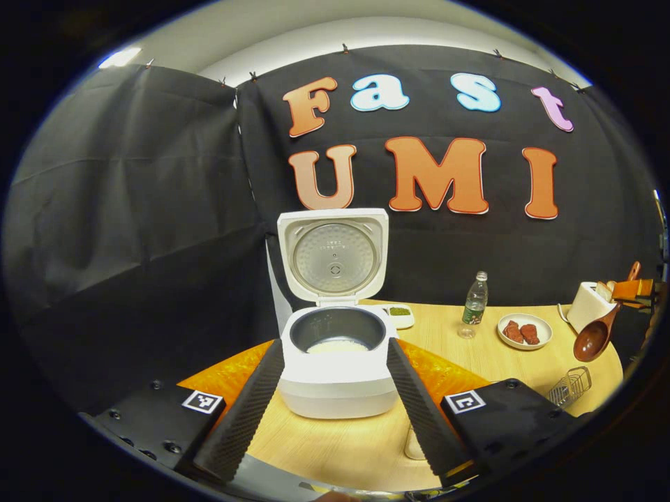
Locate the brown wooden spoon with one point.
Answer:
[592, 339]

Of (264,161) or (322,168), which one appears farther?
(264,161)

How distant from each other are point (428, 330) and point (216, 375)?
0.673 metres

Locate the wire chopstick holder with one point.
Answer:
(569, 385)

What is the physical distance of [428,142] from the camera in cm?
64.3

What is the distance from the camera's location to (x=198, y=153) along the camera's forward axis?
0.731m

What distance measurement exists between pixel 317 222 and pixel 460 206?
511 millimetres

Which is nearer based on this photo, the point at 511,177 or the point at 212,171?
the point at 511,177

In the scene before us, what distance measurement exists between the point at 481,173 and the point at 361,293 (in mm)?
597

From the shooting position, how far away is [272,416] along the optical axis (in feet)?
1.092

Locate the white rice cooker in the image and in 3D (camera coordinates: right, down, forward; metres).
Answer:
[338,380], at (0.005, 0.212, 0.272)

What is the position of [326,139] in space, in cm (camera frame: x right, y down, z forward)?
(-3.2, -53.6, 83.3)

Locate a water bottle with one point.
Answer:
(475, 301)

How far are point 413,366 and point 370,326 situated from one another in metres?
0.427

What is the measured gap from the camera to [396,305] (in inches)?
31.16

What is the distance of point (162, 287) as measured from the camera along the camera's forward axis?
56.5 centimetres

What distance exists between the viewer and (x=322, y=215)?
0.454m

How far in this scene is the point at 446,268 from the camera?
2.463ft

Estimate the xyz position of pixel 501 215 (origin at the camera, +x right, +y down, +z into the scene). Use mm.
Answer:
(573, -145, 605)

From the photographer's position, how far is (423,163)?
67.6cm

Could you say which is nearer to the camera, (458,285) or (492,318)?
(492,318)
